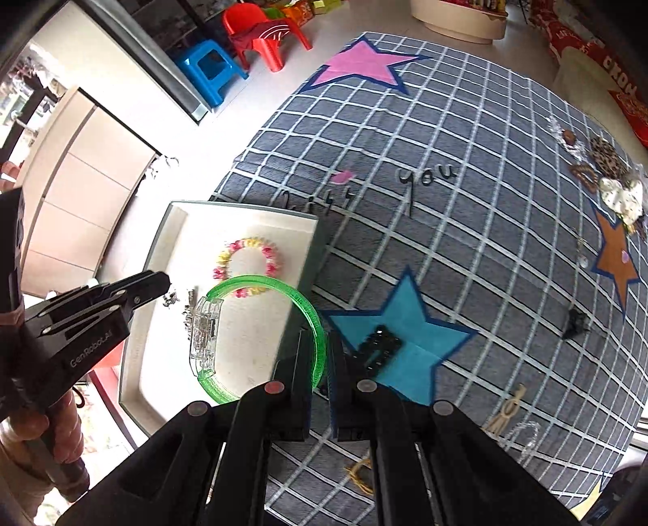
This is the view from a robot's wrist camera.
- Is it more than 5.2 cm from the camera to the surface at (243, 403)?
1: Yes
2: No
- 1
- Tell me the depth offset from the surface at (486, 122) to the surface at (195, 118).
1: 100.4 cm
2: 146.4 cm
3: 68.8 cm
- 1
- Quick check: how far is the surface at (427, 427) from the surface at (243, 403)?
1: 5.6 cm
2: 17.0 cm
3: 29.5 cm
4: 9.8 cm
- 1
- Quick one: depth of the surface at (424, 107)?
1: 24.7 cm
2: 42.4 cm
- 1
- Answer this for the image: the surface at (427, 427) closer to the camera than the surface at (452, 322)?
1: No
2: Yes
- 2
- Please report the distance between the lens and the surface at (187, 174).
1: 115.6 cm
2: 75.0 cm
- 1
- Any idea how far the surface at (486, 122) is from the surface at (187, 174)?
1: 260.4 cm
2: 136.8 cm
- 2
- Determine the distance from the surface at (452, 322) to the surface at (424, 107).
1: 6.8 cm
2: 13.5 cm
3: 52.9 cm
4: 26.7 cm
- 4
